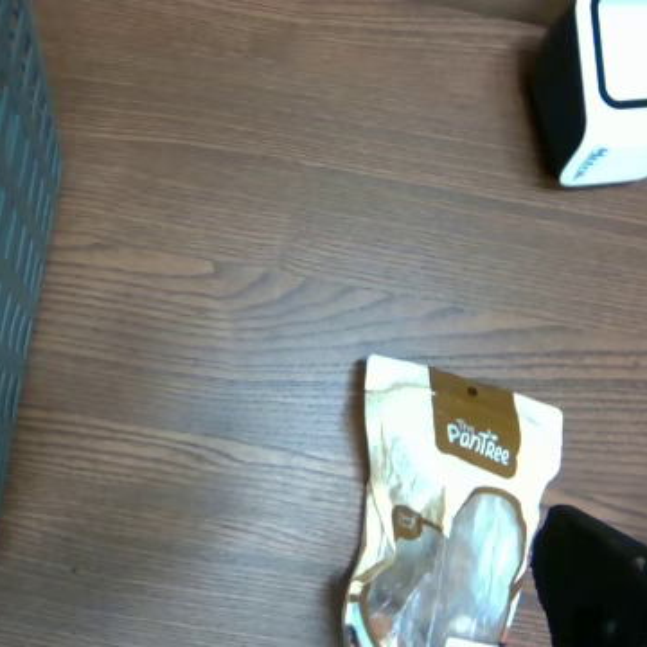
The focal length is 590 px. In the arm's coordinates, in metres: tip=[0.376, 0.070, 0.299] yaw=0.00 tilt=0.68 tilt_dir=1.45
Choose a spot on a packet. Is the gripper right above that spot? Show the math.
Packet: pixel (466, 439)
Spot straight below the gripper: (202, 472)
Error right in the picture ≈ 0.166 m
Error up in the picture ≈ 0.023 m
Picture right, in the arm's axes = (cos(yaw), sin(yaw)) = (cos(0.00), sin(0.00)) = (1.000, 0.000)
Picture up, in the arm's axes = (-sin(yaw), cos(yaw)) = (0.000, 1.000)
Move = error right × picture right + error up × picture up = 0.166 × (1.000, 0.000) + 0.023 × (0.000, 1.000) = (0.166, 0.023) m
Target = tip + move = (0.376, 0.070) + (0.166, 0.023) = (0.542, 0.093) m
Length of the move = √(0.166² + 0.023²) = 0.168 m
Lined up (within 0.02 m)? 0.168 ≥ 0.02, so no
